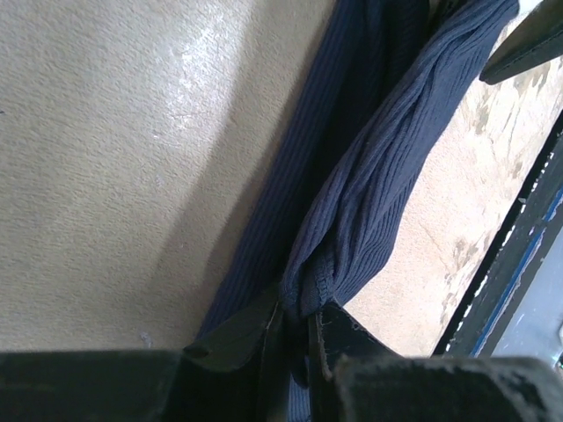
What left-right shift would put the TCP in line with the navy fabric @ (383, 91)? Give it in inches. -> right: 1.2 in
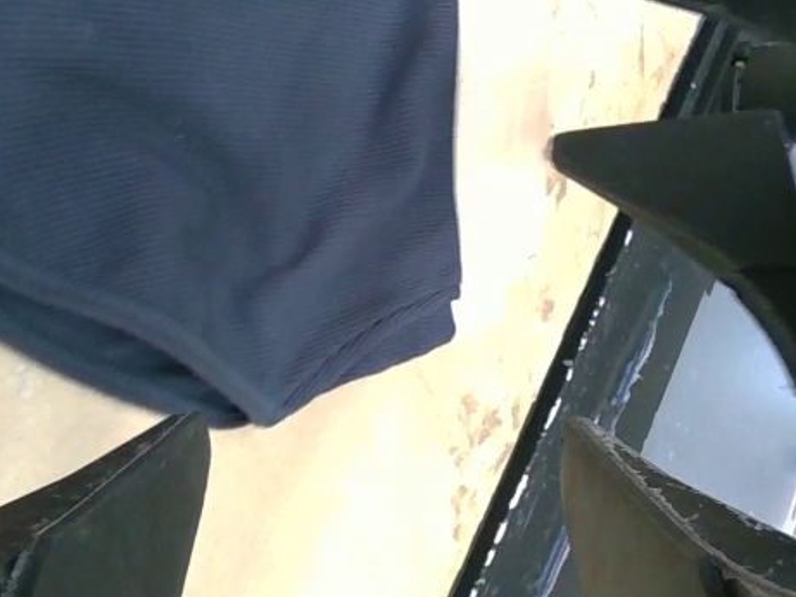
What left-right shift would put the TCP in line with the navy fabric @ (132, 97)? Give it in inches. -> left: 2.8 in
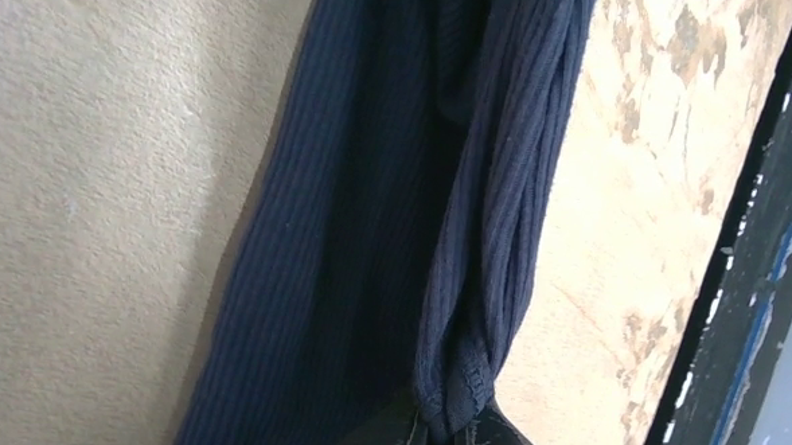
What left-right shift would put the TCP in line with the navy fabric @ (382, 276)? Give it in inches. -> left: 0.6 in
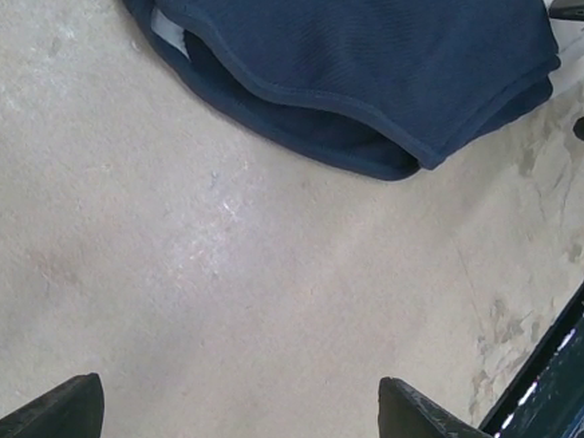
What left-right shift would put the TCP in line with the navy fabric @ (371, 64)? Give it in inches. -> right: 2.1 in
